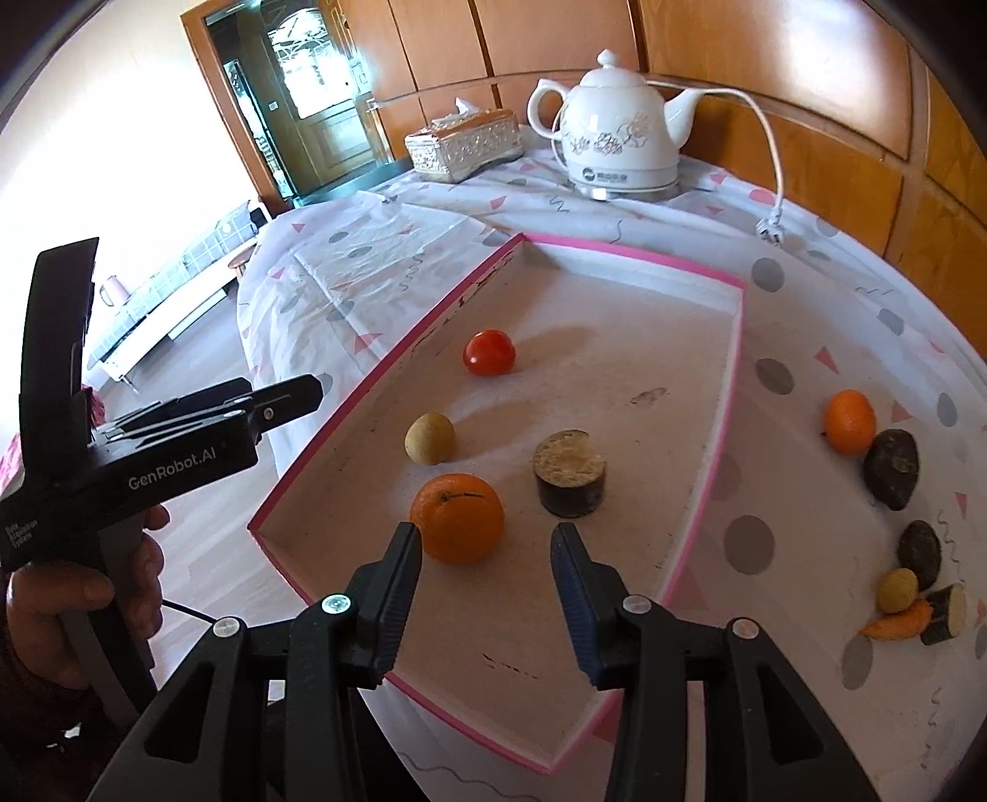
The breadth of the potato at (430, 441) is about 26 mm.
